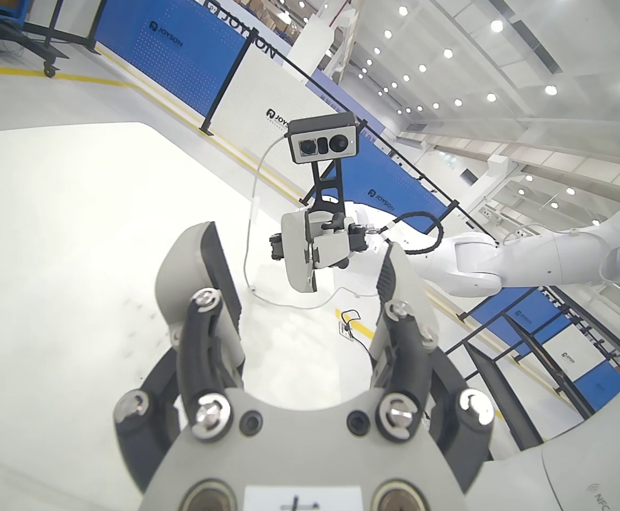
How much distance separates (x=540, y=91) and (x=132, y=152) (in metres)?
5.89

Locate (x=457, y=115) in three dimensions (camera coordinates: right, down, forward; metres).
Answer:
(3.623, -3.452, 6.009)

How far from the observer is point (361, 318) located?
7.740 ft

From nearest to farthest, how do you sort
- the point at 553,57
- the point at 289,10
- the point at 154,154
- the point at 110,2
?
the point at 154,154, the point at 110,2, the point at 553,57, the point at 289,10

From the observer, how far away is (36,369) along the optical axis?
180 mm

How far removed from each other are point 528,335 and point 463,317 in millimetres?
2810

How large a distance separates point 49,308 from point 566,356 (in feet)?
24.54

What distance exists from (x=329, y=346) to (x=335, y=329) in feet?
0.20

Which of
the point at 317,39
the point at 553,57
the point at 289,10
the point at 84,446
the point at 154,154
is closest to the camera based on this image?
the point at 84,446

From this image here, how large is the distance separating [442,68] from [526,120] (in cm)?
199.3

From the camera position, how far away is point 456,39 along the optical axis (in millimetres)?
4191

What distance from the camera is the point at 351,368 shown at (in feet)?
5.93

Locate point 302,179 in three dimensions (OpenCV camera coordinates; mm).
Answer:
(-90, -960, 3207)

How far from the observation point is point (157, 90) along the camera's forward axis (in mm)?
2808

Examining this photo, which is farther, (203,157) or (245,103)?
(245,103)

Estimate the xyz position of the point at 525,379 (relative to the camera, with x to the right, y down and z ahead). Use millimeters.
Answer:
(3970, 2290, 4498)

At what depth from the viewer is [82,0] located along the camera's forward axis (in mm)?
2031

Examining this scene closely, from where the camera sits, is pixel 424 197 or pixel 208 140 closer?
pixel 208 140

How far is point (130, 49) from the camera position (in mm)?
2530

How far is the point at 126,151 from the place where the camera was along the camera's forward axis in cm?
45.6

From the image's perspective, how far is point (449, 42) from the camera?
4.37 m

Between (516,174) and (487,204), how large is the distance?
0.86m

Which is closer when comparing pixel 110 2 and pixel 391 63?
pixel 110 2
